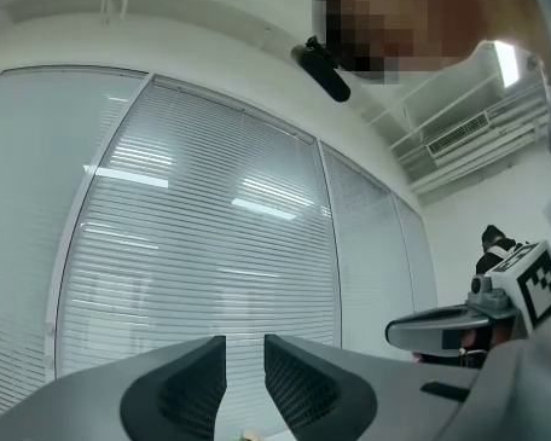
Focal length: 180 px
The depth of the surface at (299, 242) is 81.5 centimeters.
The vector from the surface at (382, 123) to the surface at (344, 210) has a length of 211.4 centimeters.
The surface at (260, 149) appears at a camera distance of 91.9 centimeters.
Relative to the surface at (259, 393), the surface at (382, 123) is further back by 190.3 centimeters.
